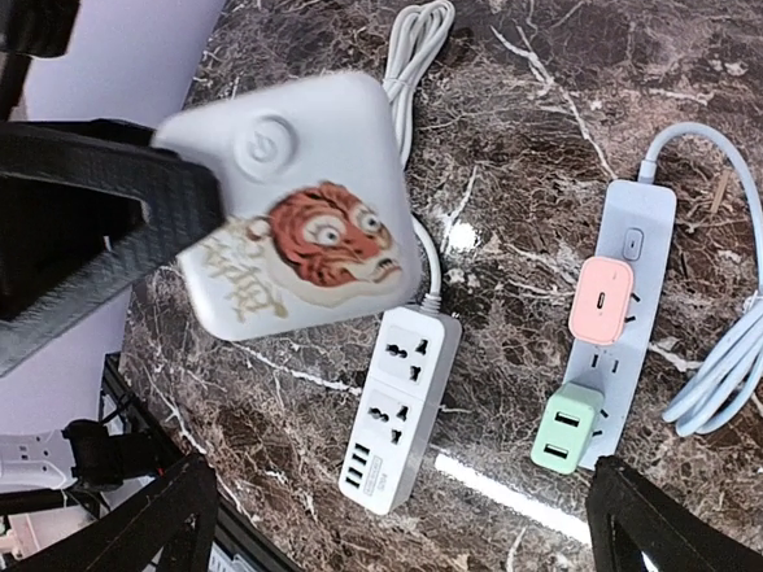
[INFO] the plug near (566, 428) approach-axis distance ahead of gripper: 3.3 inches.
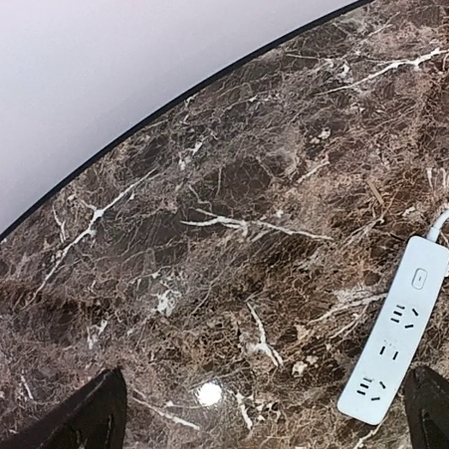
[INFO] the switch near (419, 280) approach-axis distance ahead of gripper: 6.6 inches.
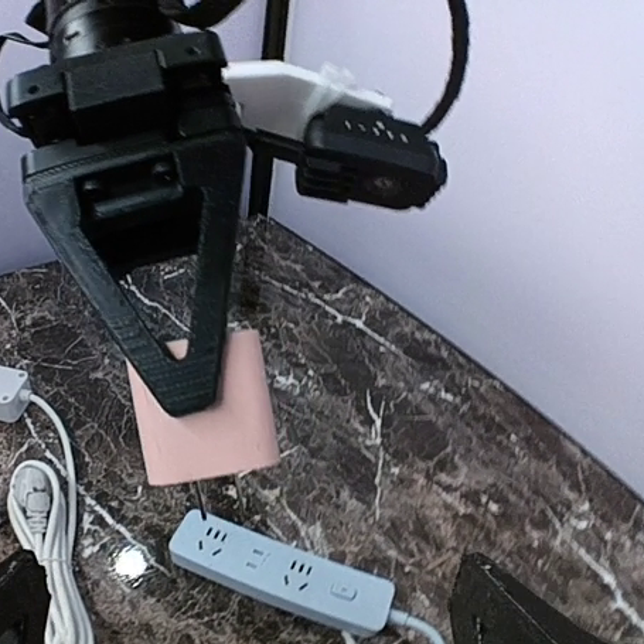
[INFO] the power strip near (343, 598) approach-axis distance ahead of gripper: 5.6 inches.
